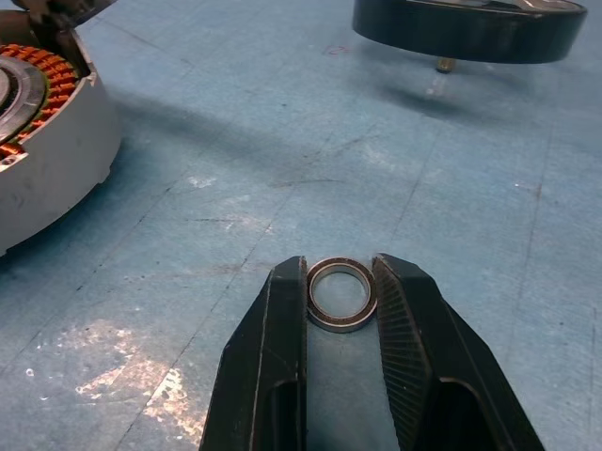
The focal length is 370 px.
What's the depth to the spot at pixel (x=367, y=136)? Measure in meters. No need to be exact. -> From the lens, the spot at pixel (x=367, y=136) is about 0.14 m away.
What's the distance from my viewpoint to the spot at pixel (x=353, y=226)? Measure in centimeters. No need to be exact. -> The spot at pixel (x=353, y=226) is at a depth of 12 cm.
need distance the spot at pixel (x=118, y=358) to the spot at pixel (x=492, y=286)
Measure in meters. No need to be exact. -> From the spot at pixel (x=118, y=358) to the spot at pixel (x=492, y=286) it is 0.11 m.
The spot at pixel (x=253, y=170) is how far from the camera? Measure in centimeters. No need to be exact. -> The camera is separated from the spot at pixel (x=253, y=170) by 13 cm.
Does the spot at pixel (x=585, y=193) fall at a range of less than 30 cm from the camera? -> Yes
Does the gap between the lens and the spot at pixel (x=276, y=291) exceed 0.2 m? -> No
